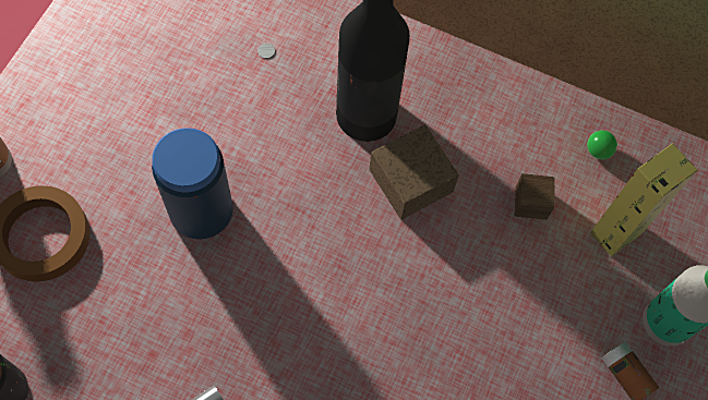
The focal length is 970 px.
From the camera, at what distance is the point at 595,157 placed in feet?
3.889

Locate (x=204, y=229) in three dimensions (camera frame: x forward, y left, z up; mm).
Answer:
(1108, 169, -33)

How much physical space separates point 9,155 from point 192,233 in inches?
9.63

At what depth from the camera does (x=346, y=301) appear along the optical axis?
1.118 meters

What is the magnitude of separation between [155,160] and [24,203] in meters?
0.215

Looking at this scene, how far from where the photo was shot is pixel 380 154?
3.713 feet

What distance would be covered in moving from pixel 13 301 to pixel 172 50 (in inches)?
14.30

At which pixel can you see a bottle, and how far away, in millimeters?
[372,58], 1018 millimeters

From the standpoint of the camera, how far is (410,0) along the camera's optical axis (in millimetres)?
1426

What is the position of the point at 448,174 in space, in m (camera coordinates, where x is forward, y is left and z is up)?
(1.125, -0.110, 0.029)

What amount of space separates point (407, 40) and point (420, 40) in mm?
227

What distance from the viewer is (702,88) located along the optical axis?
1304 mm

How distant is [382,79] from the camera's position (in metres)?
1.054

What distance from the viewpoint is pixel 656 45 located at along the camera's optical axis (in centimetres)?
126.6

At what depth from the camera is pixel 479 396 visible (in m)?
1.082
